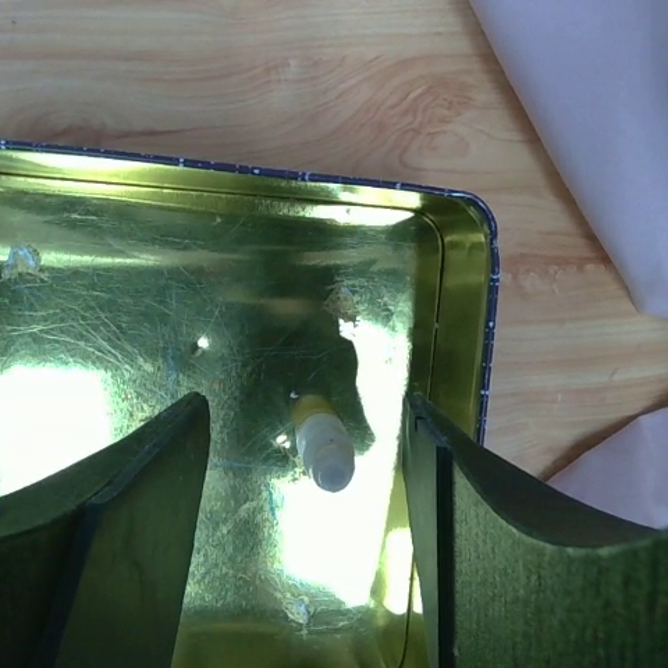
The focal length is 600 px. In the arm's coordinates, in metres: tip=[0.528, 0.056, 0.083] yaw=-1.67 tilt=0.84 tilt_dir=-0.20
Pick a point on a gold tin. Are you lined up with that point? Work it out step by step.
Gold tin: pixel (28, 285)
Going straight down, the gripper lands at: (294, 384)
Error right in the picture ≈ -0.084 m
Error up in the picture ≈ 0.032 m
Picture right, in the arm's axes = (cos(yaw), sin(yaw)) = (cos(-1.67), sin(-1.67)) = (-0.099, -0.995)
Picture up, in the arm's axes = (-sin(yaw), cos(yaw)) = (0.995, -0.099)
Move = error right × picture right + error up × picture up = -0.084 × (-0.099, -0.995) + 0.032 × (0.995, -0.099) = (0.040, 0.080) m
Target = tip + move = (0.528, 0.056) + (0.040, 0.080) = (0.568, 0.136) m
Distance to move = √(0.040² + 0.080²) = 0.089 m
Lined up (within 0.02 m)? 0.089 ≥ 0.02, so no
